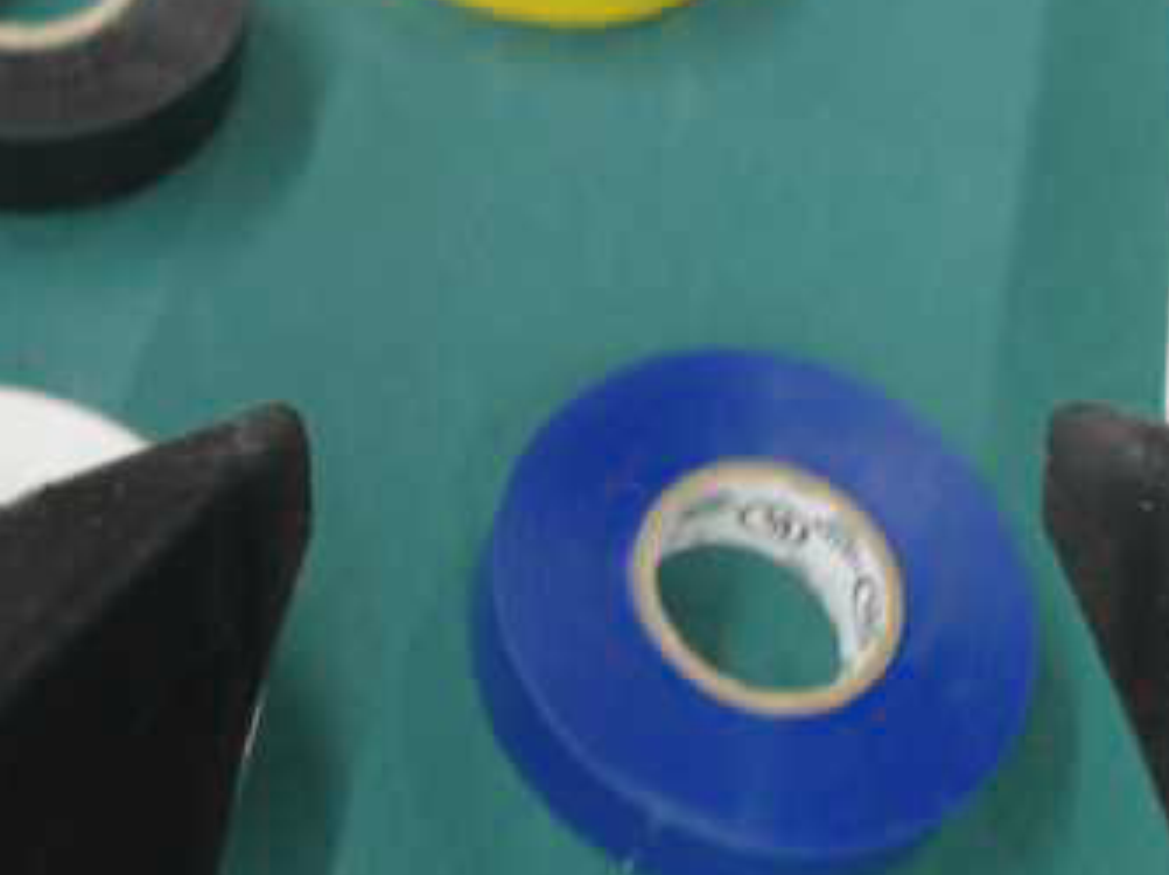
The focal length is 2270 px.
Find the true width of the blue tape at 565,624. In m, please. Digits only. 0.076
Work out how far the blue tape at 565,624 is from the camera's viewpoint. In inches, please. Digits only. 11.5
